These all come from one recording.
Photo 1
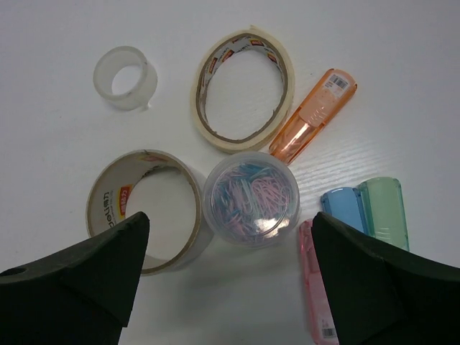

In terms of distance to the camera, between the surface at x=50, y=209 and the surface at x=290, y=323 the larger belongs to the surface at x=50, y=209.
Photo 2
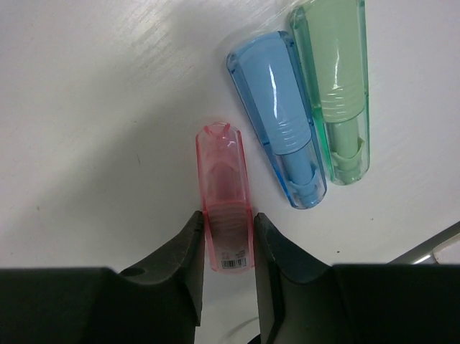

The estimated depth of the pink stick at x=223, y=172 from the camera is 12.7 centimeters.
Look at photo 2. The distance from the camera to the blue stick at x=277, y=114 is 11.2 centimeters.
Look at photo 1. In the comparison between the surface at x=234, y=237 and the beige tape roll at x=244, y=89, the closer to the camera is the surface at x=234, y=237.
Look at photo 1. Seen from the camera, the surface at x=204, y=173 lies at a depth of 22.7 centimeters.
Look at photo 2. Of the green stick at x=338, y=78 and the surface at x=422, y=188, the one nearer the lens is the green stick at x=338, y=78.
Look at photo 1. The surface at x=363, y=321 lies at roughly 9.0 centimeters from the camera.
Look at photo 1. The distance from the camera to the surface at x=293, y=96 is 21.3 centimeters.
